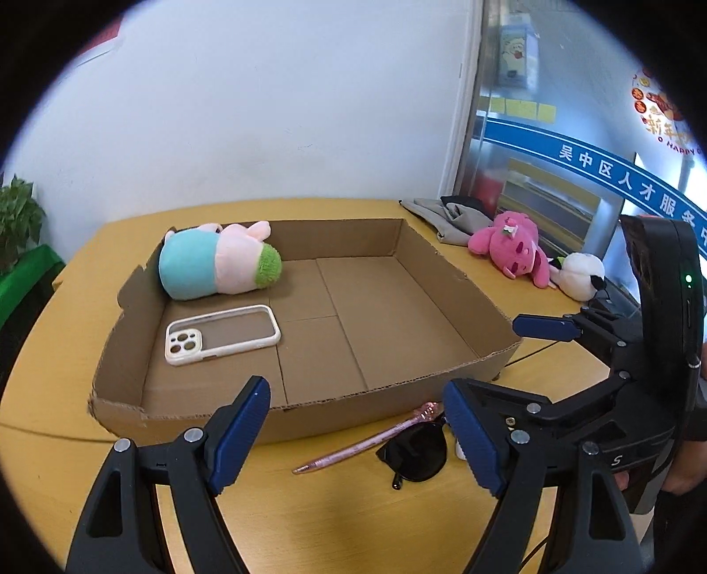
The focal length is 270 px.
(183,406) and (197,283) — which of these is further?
(197,283)

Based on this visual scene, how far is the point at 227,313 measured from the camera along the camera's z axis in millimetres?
332

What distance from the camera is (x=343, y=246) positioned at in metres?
0.502

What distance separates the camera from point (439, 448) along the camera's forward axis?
0.216m

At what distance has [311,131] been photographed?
720mm

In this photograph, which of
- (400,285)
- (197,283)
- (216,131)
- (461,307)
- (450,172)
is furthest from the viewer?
(450,172)

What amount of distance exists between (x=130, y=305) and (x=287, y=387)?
0.679ft

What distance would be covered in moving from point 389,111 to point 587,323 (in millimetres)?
907

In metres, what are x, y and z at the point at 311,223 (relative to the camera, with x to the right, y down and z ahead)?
(-0.076, -0.141, 0.452)

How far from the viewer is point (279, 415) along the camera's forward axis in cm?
17.5

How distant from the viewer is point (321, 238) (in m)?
0.478

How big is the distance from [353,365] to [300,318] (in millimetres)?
104

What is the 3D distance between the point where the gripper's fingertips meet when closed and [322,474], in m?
0.140

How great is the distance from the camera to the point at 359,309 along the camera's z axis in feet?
1.287

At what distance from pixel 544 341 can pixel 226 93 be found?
997 millimetres

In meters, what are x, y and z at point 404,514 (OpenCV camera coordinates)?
(0.043, 0.181, 0.180)

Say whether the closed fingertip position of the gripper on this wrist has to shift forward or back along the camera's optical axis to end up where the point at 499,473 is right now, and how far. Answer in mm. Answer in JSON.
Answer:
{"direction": "back", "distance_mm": 71}

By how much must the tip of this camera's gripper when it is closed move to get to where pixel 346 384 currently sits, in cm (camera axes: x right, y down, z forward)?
(-0.9, 5.1, 15.6)

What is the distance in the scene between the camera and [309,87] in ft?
2.036

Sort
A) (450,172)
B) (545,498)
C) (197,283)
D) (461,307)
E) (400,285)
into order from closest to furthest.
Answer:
1. (545,498)
2. (197,283)
3. (461,307)
4. (400,285)
5. (450,172)

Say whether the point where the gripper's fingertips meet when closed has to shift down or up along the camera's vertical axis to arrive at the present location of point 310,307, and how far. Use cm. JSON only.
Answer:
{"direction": "up", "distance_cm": 3.2}

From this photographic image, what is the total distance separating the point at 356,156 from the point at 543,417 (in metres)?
0.924

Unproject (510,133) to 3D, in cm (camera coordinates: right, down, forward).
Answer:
(58.3, -64.4, 74.2)

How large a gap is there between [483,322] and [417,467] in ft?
0.688

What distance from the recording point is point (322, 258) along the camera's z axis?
50.1 centimetres

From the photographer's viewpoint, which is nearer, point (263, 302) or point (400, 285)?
point (263, 302)

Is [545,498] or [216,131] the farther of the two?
[216,131]
